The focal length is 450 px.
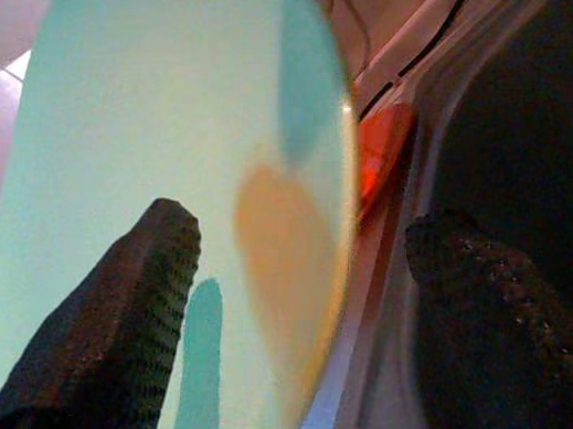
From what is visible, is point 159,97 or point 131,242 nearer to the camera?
point 131,242

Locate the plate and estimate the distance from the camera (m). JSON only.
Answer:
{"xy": [167, 153], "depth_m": 0.154}

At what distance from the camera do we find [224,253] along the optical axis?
0.415 ft

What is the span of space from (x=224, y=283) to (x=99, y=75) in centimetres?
11.8

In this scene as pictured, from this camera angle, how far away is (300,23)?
9.9 cm

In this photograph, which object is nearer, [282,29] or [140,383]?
[140,383]

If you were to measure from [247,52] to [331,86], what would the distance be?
40mm

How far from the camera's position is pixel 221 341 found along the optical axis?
0.120 meters

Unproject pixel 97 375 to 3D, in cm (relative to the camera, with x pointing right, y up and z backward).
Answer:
(-2.5, -2.1, -5.8)

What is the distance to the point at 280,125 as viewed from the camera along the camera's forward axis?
110 millimetres

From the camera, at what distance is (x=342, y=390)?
0.233m

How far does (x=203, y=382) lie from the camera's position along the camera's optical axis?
0.122 meters

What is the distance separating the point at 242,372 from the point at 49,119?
0.171 m

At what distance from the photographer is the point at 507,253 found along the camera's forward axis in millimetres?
79

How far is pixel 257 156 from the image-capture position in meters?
0.120

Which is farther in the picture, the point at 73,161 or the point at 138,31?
the point at 73,161

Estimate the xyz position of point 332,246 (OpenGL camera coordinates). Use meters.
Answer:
(0.009, -0.007, -0.092)

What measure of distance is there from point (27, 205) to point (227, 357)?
0.164m
